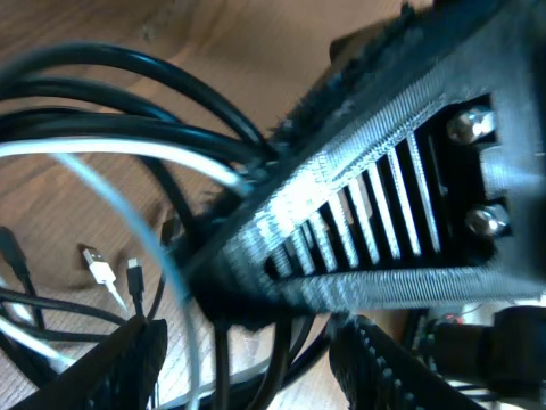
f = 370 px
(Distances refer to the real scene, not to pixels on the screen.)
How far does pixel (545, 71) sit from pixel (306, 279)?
5.6 centimeters
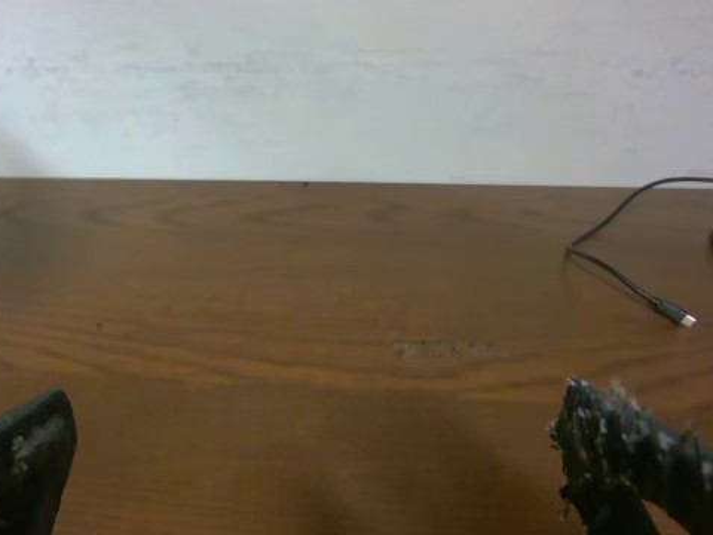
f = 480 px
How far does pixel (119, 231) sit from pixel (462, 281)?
35.6 centimeters
